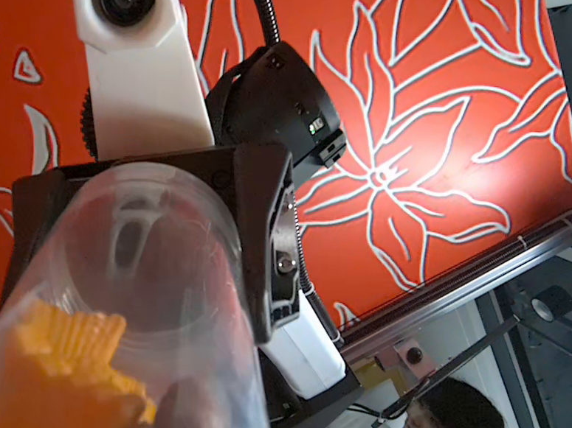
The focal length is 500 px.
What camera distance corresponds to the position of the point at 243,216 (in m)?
0.166

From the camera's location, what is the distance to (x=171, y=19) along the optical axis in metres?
0.194

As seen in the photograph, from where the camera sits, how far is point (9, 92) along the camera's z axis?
0.629 meters

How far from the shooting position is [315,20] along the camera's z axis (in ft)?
2.415

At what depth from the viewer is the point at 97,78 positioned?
0.198m

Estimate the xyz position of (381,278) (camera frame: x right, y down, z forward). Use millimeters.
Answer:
(146, 101, 868)

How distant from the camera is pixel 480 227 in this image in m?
0.896

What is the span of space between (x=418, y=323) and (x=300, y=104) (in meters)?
0.638

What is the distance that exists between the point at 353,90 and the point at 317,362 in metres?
0.442

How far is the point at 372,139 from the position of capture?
2.637 feet

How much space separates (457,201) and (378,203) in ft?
0.418

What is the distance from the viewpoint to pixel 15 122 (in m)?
0.639

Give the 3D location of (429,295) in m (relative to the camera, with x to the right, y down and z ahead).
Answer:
(0.221, 0.129, 0.880)

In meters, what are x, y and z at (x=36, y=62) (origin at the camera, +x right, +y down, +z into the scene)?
(-0.339, -0.195, 0.633)

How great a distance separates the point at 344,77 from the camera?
0.767m
